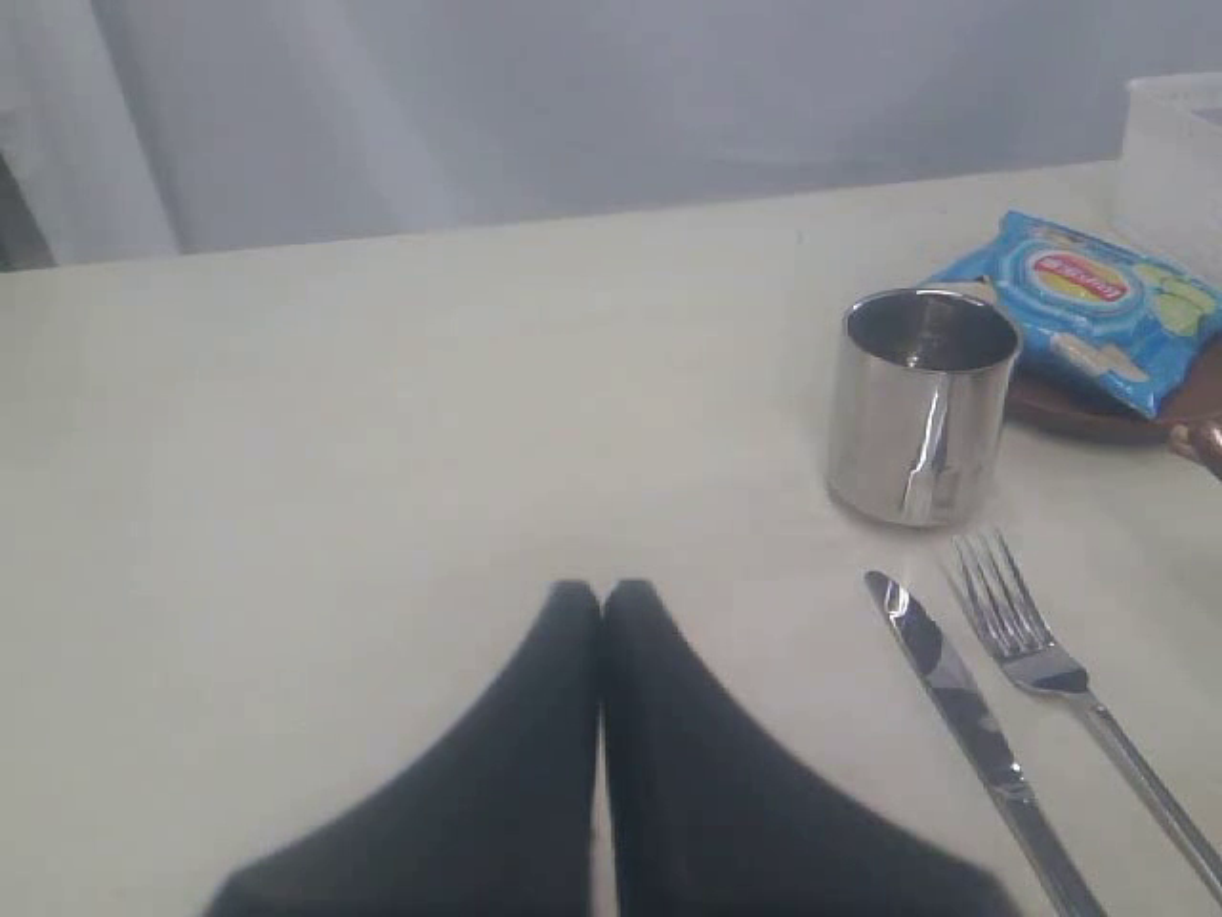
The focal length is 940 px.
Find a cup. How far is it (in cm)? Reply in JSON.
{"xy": [892, 449], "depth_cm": 36.6}
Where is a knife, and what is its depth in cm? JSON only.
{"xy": [930, 654], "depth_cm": 33.3}
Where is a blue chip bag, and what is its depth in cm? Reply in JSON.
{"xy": [1114, 319], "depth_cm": 45.4}
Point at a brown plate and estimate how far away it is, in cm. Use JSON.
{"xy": [1037, 402], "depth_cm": 44.4}
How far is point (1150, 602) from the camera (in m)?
0.352
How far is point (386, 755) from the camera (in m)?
0.306
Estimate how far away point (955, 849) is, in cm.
27.5
